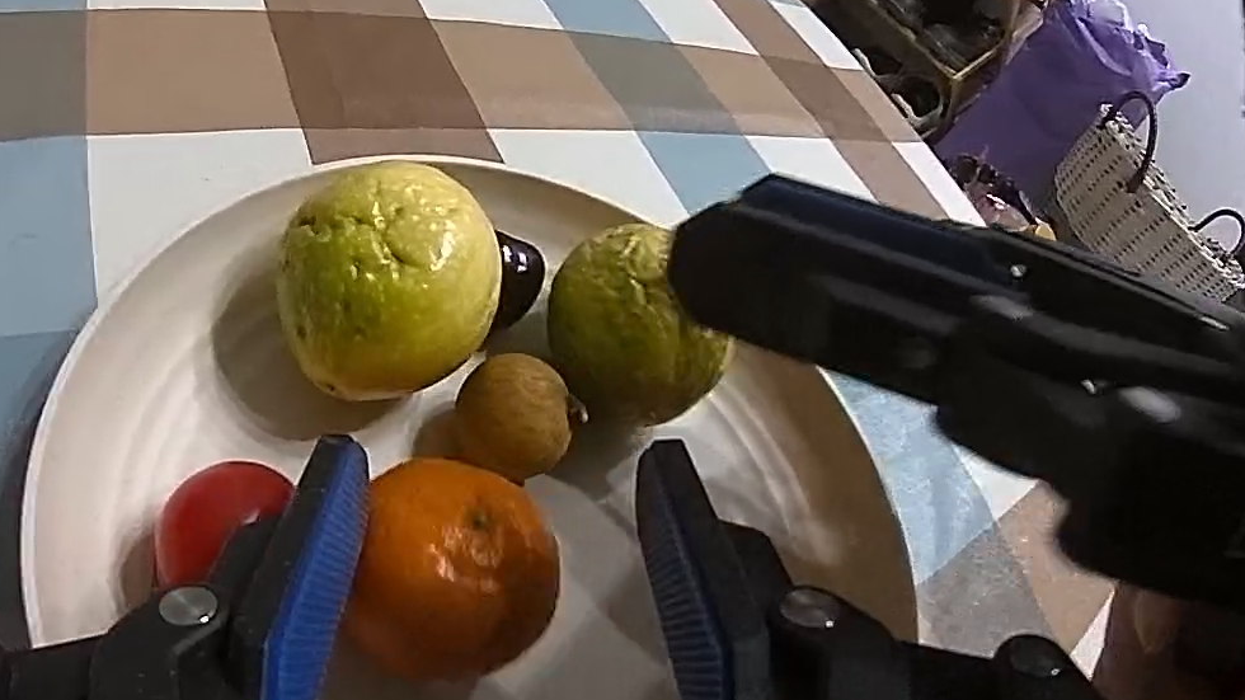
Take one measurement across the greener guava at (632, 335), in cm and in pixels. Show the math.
True span ≈ 4.5 cm
Endpoints: (582, 242), (676, 416)
Apparent span = √((676 − 582)² + (416 − 242)²) = 198 px
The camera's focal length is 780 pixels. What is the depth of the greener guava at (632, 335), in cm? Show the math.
Depth = focal length × true span / apparent span = 780 × 4.5 / 198 = 17.7 cm
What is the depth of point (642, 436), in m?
0.19
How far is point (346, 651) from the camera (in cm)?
13.2
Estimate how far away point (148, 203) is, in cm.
18.3
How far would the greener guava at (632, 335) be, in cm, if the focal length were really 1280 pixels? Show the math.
Depth = focal length × true span / apparent span = 1280 × 4.5 / 198 = 29.1 cm
